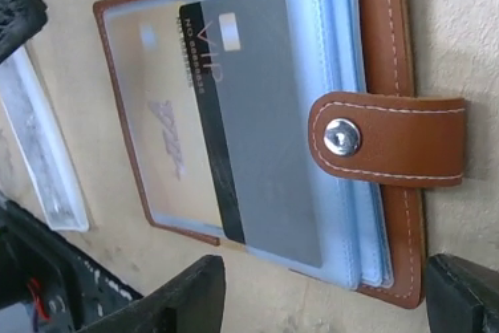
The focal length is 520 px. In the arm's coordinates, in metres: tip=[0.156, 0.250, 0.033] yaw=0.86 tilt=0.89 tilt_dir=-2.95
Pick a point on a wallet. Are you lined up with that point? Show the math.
Wallet: pixel (283, 143)
Where the gripper would land if lowered straight down: (346, 254)
Gap right in the picture ≈ -0.026 m
Gap up in the picture ≈ 0.029 m
Picture right, in the arm's axes = (cos(yaw), sin(yaw)) = (cos(0.86), sin(0.86)) = (0.652, 0.758)
Picture up, in the arm's axes = (-sin(yaw), cos(yaw)) = (-0.758, 0.652)
Move = gap right × picture right + gap up × picture up = -0.026 × (0.652, 0.758) + 0.029 × (-0.758, 0.652) = (-0.039, -0.001) m
Goal = tip + move = (0.156, 0.250) + (-0.039, -0.001) = (0.117, 0.249) m
Distance to move = √((-0.039)² + (-0.001)²) = 0.039 m
Lined up (within 0.02 m)? 0.039 ≥ 0.02, so no
